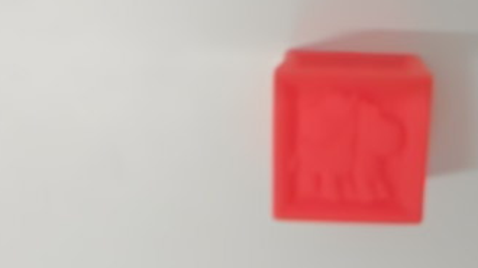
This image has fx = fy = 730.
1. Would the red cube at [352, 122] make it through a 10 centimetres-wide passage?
yes
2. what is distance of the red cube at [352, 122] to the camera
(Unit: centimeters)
25.1
